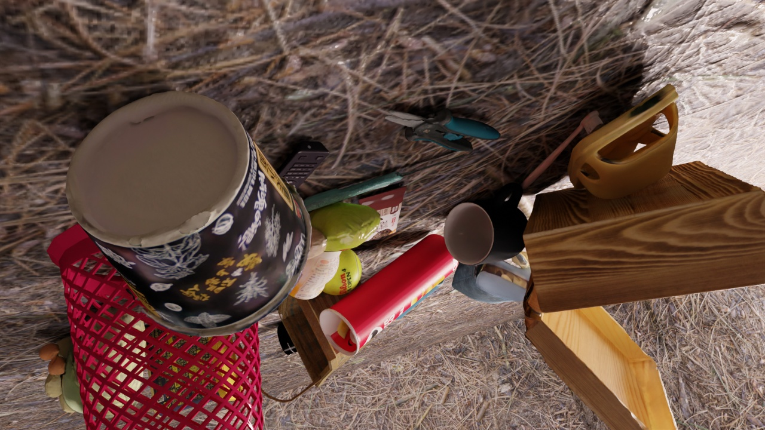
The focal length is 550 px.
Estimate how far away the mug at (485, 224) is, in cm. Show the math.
Edge pixels: (444, 222), (527, 222)
Actual size across the line of sight ≈ 11.2 cm
Size in the image = 527 - 444 = 83 px
Depth = focal length × actual size / size in the image = 550 × 11.2 / 83 = 74.2 cm
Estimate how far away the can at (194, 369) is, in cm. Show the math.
Edge pixels: (153, 375), (237, 375)
Actual size across the line of sight ≈ 12.2 cm
Size in the image = 237 - 153 = 84 px
Depth = focal length × actual size / size in the image = 550 × 12.2 / 84 = 79.9 cm
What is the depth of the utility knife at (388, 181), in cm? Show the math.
Edge pixels: (304, 205), (458, 156)
Actual size across the line of sight ≈ 16.4 cm
Size in the image = √((458 - 304)² + (205 - 156)²) = 162 px
Depth = focal length × actual size / size in the image = 550 × 16.4 / 162 = 55.7 cm
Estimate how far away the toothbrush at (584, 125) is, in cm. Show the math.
Edge pixels: (522, 183), (599, 117)
Actual size across the line of sight ≈ 12.4 cm
Size in the image = √((599 - 522)² + (183 - 117)²) = 101 px
Depth = focal length × actual size / size in the image = 550 × 12.4 / 101 = 67.5 cm
